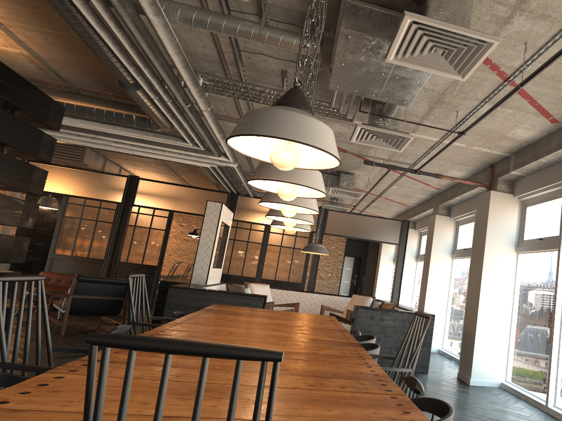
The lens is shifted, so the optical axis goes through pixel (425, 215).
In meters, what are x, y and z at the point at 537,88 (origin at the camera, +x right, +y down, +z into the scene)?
(1.01, -1.16, 4.16)

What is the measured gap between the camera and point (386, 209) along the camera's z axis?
39.2 ft

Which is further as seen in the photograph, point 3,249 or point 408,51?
point 3,249

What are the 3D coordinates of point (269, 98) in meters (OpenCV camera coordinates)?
(-1.58, -1.18, 4.61)

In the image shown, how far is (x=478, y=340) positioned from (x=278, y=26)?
14.7 feet

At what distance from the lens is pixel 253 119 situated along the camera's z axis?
135cm

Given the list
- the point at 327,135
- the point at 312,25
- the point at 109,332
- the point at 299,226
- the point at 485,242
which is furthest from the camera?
the point at 485,242

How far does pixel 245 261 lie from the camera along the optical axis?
35.9ft

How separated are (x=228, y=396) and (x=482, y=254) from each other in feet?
17.1

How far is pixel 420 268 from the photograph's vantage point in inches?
454

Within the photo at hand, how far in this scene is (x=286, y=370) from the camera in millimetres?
1859

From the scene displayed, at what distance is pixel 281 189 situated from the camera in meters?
2.08

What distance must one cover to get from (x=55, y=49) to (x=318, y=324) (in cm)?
396

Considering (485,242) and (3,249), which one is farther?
(485,242)

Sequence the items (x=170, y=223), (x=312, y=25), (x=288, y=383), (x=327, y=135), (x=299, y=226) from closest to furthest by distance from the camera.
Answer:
(x=327, y=135) < (x=288, y=383) < (x=312, y=25) < (x=299, y=226) < (x=170, y=223)

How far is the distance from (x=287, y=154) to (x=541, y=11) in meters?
2.33

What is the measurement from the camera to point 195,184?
1184 centimetres

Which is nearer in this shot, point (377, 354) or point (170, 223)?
point (377, 354)

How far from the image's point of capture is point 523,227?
6538 millimetres

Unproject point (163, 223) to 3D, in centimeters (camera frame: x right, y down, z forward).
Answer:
(-605, 20, 1055)

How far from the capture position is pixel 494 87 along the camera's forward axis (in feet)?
14.0

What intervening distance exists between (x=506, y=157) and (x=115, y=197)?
26.7 ft

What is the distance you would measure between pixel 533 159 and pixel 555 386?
266 cm
